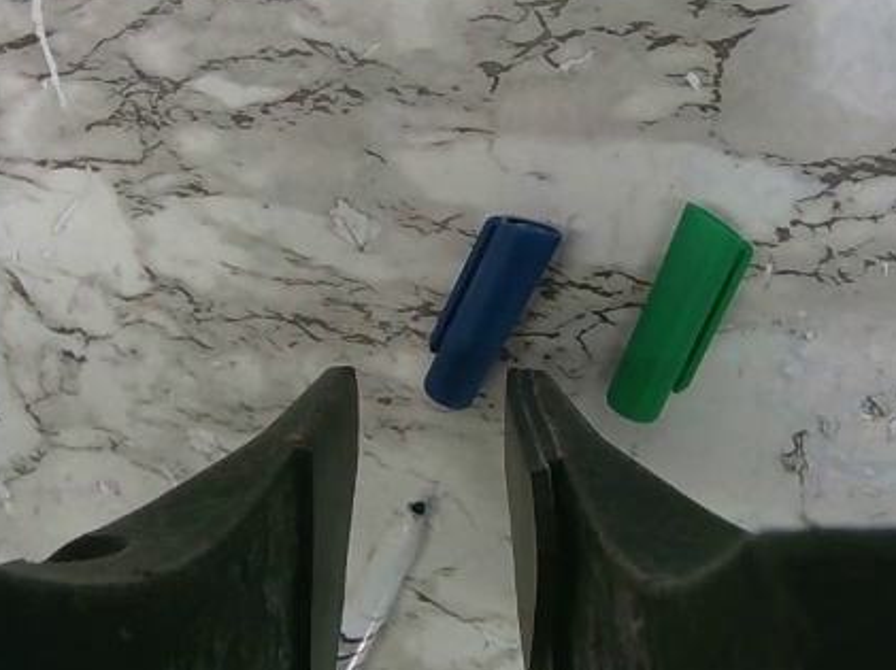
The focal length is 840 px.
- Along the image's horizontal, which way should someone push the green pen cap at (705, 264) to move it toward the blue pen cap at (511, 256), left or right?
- Left
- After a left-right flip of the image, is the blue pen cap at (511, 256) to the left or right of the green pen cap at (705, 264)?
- Right
